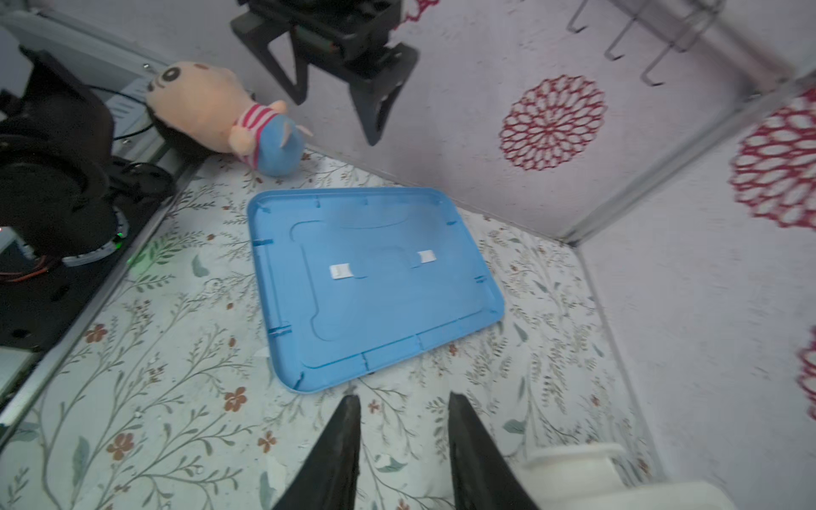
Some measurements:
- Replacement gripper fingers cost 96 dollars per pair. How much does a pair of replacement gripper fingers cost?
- 96 dollars
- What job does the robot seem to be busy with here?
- Possibly tabletop pick-and-place
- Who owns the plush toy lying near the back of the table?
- I can't tell who owns the plush toy from this photo.
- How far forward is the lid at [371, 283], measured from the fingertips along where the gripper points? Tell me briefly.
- 25.5 cm forward.
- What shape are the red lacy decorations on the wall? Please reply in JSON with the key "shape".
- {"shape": "round"}
